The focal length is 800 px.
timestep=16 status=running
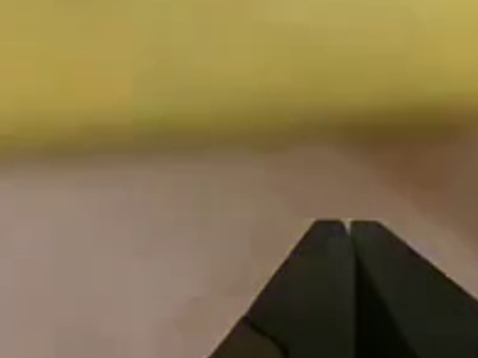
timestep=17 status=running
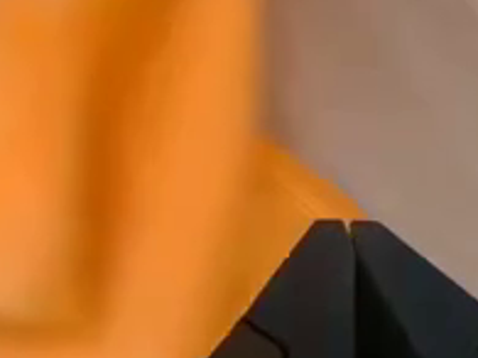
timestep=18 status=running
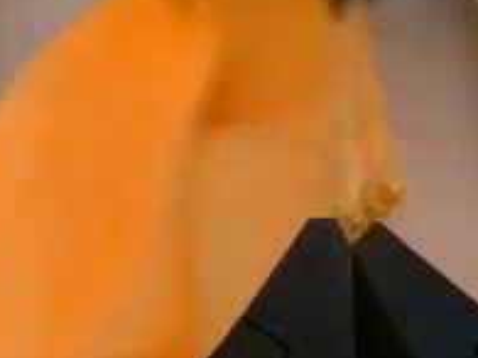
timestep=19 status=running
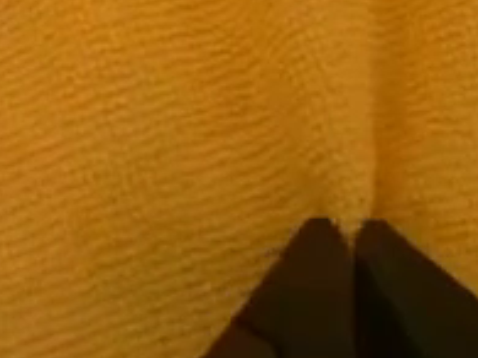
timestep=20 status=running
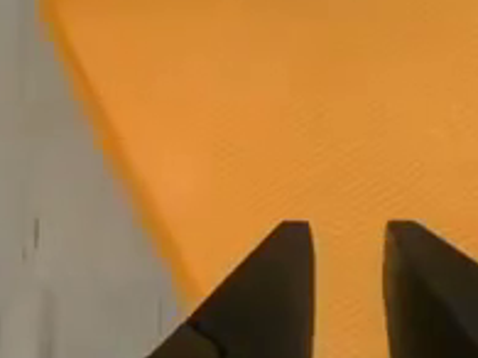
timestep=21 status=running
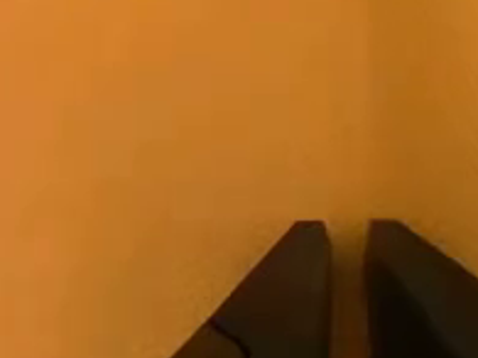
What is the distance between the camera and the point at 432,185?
Approximately 105 millimetres
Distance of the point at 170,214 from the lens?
Approximately 113 millimetres
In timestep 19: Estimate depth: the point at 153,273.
Approximately 112 millimetres
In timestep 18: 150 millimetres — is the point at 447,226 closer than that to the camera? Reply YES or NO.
NO
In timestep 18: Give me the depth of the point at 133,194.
Approximately 321 millimetres
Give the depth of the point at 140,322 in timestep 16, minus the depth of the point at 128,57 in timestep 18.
-150 millimetres
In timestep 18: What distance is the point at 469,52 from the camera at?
Approximately 378 millimetres
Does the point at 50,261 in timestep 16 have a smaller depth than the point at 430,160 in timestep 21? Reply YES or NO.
NO
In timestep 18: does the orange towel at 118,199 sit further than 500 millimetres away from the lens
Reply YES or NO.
NO
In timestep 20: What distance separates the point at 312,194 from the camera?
Approximately 185 millimetres
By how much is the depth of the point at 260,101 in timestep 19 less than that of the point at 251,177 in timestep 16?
88 millimetres
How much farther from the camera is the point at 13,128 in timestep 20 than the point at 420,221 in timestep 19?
111 millimetres
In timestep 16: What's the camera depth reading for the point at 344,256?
Approximately 92 millimetres
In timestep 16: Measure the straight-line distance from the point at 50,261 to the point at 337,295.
Approximately 136 millimetres
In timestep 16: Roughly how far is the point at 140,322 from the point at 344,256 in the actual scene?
Approximately 110 millimetres
